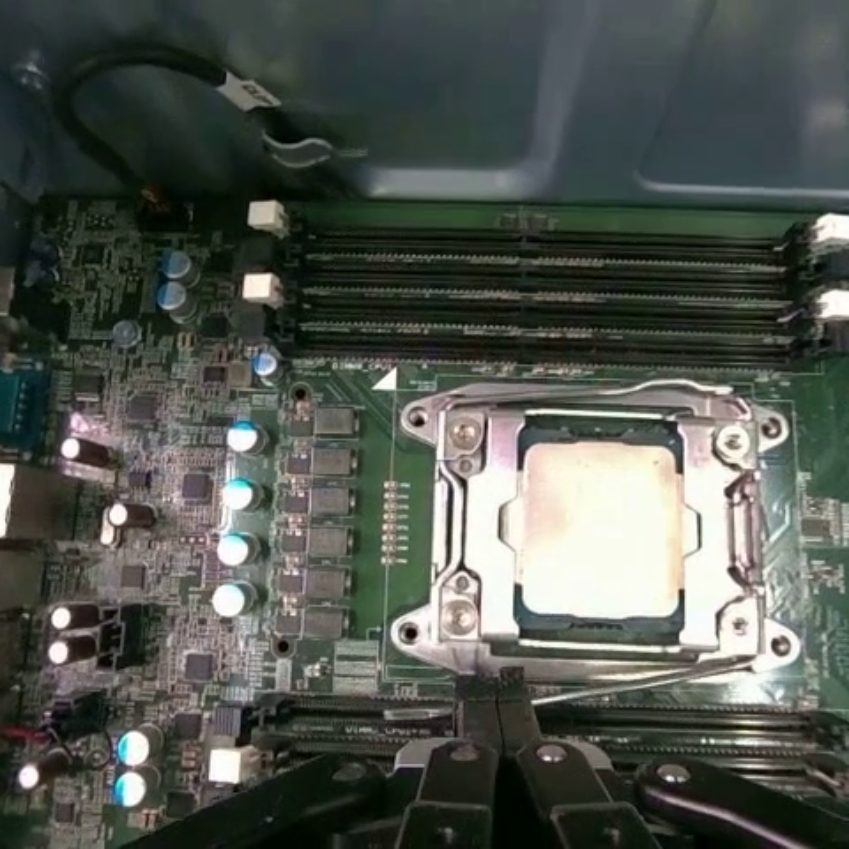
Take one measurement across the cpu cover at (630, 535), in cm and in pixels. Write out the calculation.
Real span ≈ 8.4 cm
Edges: (433, 538), (763, 534)
Apparent span = √((763 - 433)² + (538 - 534)²) = 330 px
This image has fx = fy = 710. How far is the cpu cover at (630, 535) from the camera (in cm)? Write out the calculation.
Distance from the camera = focal length · real span / apparent span = 710 · 8.4 / 330 = 18.1 cm
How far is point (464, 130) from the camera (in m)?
0.173
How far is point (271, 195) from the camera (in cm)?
20.0
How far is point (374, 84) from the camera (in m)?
0.157
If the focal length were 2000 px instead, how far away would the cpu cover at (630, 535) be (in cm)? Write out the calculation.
Distance from the camera = focal length · real span / apparent span = 2000 · 8.4 / 330 = 50.9 cm
